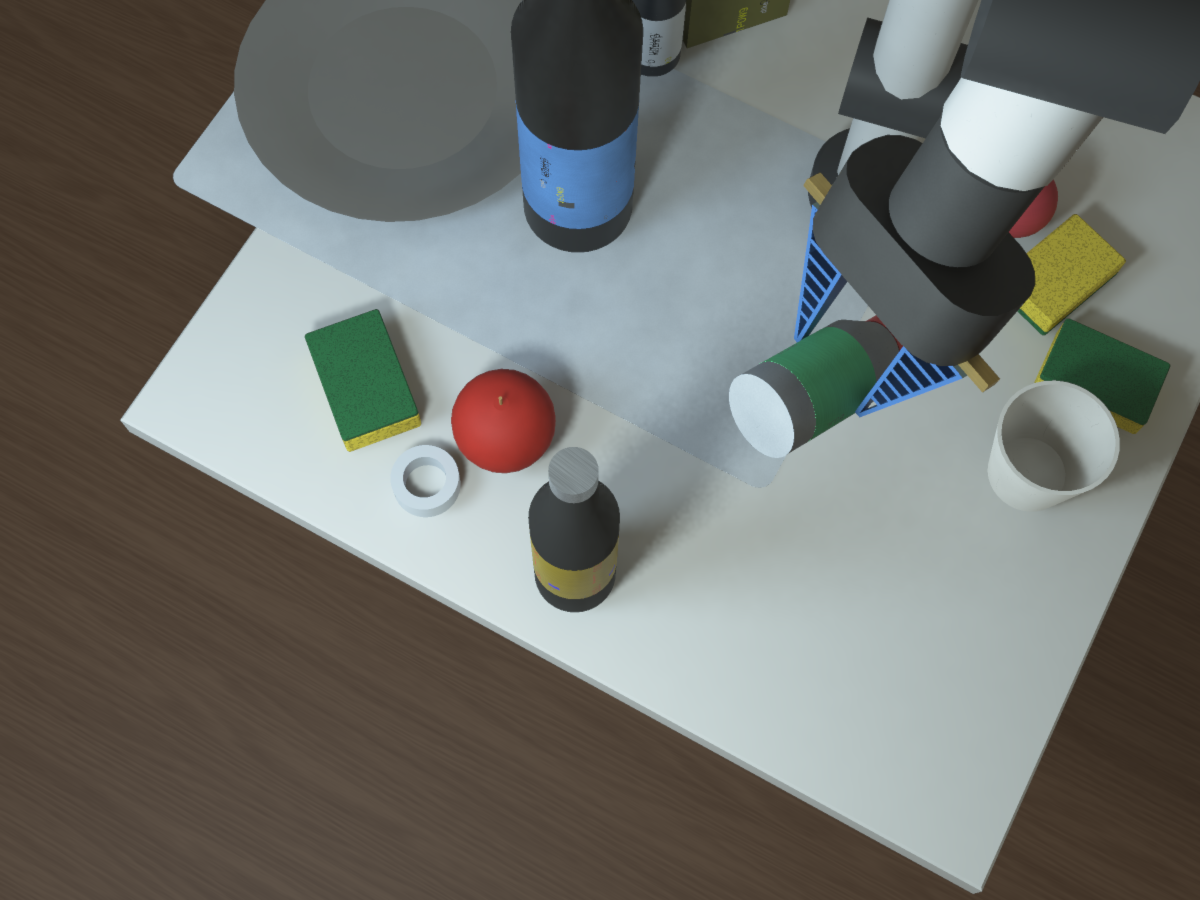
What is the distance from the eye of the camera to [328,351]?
114.8 centimetres

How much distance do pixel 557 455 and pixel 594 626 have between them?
0.238 m

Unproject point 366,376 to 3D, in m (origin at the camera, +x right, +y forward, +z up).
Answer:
(-0.175, 1.141, 0.055)

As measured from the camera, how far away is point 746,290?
1.201 metres

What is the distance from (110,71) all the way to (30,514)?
2.123 feet

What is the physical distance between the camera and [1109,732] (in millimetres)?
1825

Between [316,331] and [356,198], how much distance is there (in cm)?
12.4

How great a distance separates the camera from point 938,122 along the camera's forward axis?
24.18 inches

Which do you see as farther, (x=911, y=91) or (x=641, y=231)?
(x=641, y=231)

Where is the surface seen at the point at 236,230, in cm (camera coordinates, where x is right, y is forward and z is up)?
(-48.7, 204.0, 29.4)

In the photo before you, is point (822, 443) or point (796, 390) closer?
point (796, 390)

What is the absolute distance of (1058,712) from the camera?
1.091 metres

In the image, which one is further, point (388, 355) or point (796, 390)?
point (388, 355)

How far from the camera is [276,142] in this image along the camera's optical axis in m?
1.224

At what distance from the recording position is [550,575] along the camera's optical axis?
1.033m

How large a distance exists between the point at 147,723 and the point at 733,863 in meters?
0.713

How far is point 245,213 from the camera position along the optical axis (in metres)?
1.220
